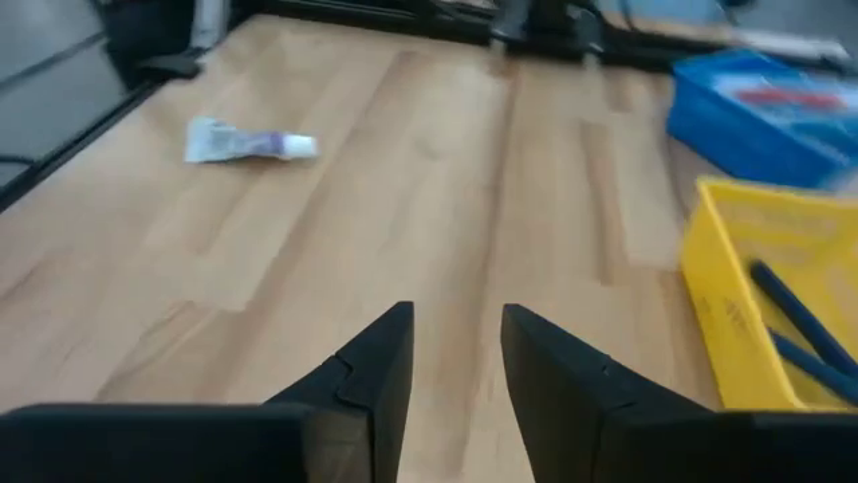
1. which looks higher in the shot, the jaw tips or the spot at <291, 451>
the jaw tips
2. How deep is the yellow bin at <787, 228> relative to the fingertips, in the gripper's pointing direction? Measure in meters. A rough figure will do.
0.17 m
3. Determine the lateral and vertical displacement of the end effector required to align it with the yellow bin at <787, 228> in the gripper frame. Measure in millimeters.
227 mm right, 34 mm down
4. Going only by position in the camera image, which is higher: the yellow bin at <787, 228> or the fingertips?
the yellow bin at <787, 228>
